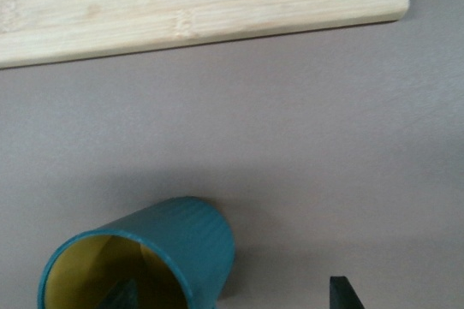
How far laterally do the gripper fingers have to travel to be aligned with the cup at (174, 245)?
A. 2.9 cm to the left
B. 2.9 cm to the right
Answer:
A.
